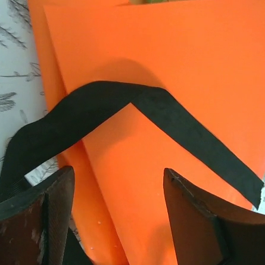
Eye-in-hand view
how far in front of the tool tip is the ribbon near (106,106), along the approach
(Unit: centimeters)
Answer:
The axial distance from the jaws to the ribbon near (106,106) is 3.3 centimetres.
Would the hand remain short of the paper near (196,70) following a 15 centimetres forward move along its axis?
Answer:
no
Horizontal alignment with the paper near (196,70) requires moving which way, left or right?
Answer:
To center on the paper near (196,70), the arm must translate right.
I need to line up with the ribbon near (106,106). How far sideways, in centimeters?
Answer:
Measured sideways from the fingers, the position of the ribbon near (106,106) is 0.8 centimetres to the left.
